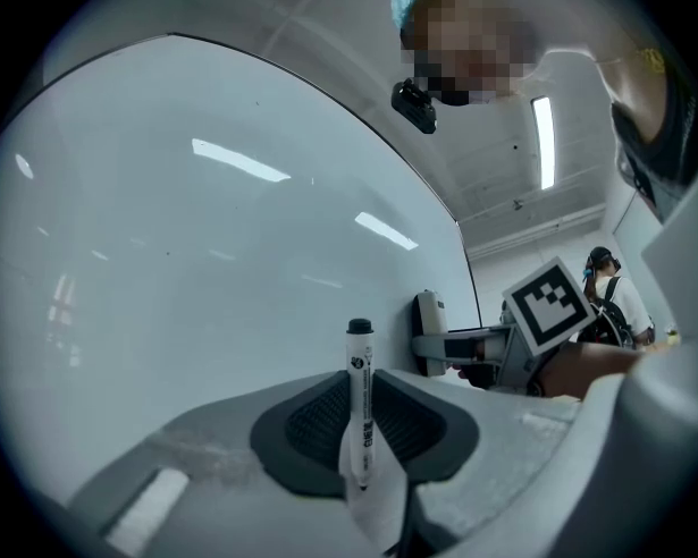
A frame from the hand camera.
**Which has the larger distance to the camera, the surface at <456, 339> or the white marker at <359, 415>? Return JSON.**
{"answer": "surface at <456, 339>"}

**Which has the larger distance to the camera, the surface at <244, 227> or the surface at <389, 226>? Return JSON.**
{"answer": "surface at <389, 226>"}

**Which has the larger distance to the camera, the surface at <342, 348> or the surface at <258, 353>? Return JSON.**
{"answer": "surface at <342, 348>"}

